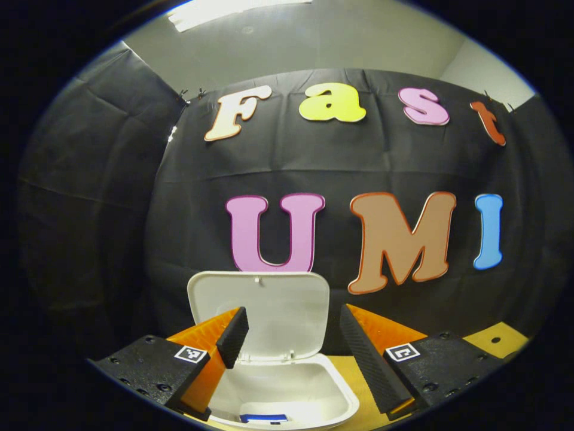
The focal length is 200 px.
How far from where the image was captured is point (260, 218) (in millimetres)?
534

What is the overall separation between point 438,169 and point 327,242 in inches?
16.02

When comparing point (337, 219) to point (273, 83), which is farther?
point (273, 83)

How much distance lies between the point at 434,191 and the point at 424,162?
0.101 m

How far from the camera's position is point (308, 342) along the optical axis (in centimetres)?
22.7

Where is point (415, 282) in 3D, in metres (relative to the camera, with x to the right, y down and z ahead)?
(0.352, 0.210, 0.404)

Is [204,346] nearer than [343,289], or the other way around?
[204,346]

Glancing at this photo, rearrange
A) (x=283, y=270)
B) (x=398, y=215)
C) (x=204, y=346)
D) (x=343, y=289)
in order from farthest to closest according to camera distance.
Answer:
(x=283, y=270) > (x=343, y=289) > (x=398, y=215) > (x=204, y=346)

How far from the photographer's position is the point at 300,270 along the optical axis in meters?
0.490

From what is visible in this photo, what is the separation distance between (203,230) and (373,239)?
520 mm

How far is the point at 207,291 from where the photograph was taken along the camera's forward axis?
19.9 cm

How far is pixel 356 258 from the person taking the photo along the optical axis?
0.451 m

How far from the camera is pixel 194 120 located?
0.705m

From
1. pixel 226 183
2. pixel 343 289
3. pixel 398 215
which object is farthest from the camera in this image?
pixel 226 183

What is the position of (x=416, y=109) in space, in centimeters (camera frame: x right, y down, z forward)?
(42.9, -40.9, 42.6)

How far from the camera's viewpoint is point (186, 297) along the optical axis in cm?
59.1

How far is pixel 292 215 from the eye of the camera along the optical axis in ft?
1.650

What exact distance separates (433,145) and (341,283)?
0.541m

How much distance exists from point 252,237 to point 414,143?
58.0 centimetres

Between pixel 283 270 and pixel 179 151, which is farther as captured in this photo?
pixel 179 151

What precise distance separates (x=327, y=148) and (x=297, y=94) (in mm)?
318

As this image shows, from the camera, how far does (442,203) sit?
384mm

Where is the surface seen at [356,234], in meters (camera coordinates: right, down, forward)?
(0.175, 0.056, 0.455)
